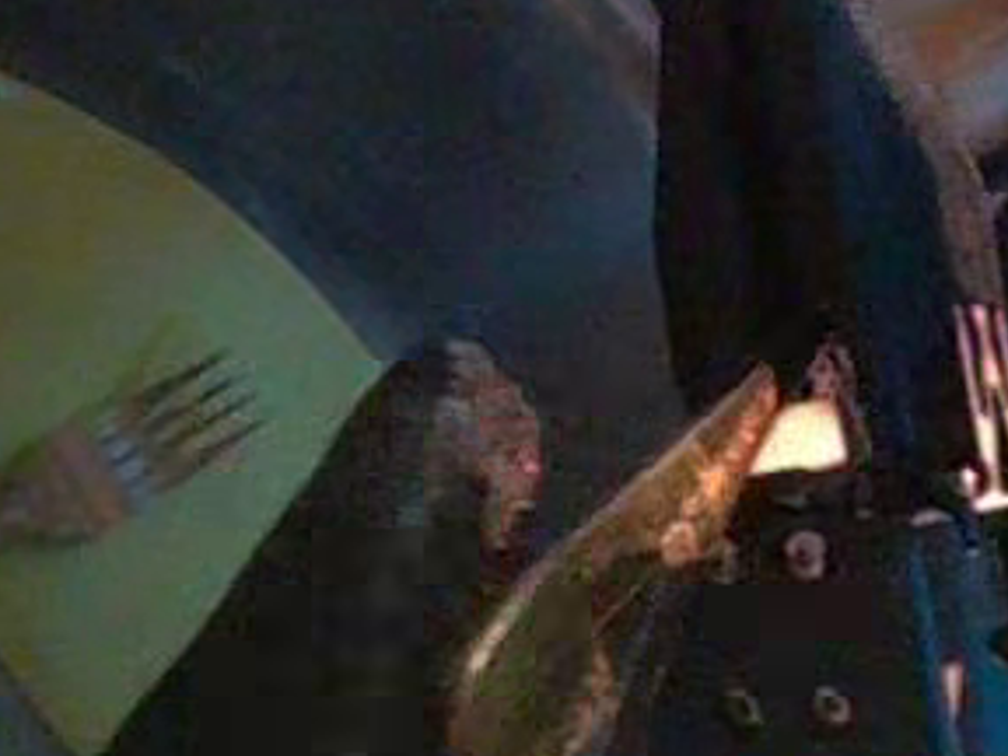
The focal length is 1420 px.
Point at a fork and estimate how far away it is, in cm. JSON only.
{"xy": [106, 463], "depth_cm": 34.7}
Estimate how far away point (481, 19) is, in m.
0.547
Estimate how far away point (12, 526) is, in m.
0.327
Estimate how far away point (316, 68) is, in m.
0.523
